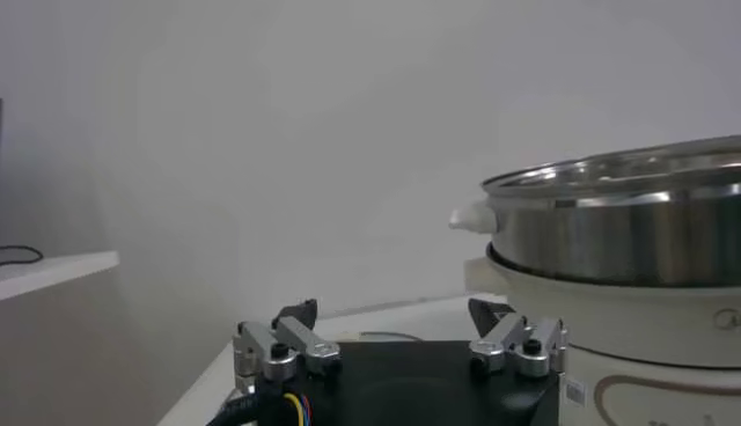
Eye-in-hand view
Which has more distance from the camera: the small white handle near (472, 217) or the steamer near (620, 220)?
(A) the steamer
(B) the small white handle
(B)
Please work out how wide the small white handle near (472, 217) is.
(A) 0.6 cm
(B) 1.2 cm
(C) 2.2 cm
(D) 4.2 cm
(D)
